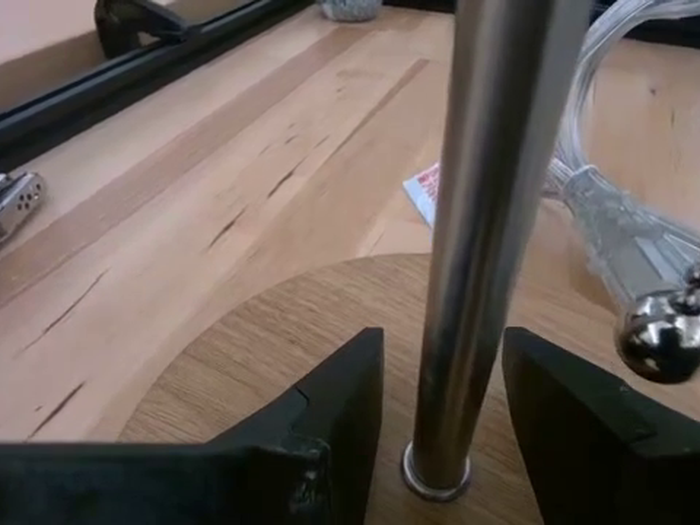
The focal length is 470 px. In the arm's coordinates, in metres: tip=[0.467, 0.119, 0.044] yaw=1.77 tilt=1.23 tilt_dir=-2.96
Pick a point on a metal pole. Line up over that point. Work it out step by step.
Metal pole: at (483, 235)
Going straight down, the gripper lands at: (433, 463)
Gap right in the image ≈ -0.002 m
Gap up in the image ≈ -0.026 m (as if seen from straight overhead; perspective puts the point's pixel above the landing spot)
Image right, in the arm's axes = (cos(yaw), sin(yaw)) = (cos(1.77), sin(1.77)) = (-0.198, 0.980)
Image up, in the arm's axes = (-sin(yaw), cos(yaw)) = (-0.980, -0.198)
Move = gap right · image right + gap up · image up = -0.002 · (-0.198, 0.980) + (-0.026) · (-0.980, -0.198) = (0.026, 0.003) m
Goal = tip + move = (0.467, 0.119) + (0.026, 0.003) = (0.493, 0.122) m
Length of the move = √(0.026² + 0.003²) = 0.026 m
Lined up before moving (within 0.02 m)? 0.026 ≥ 0.02, so no
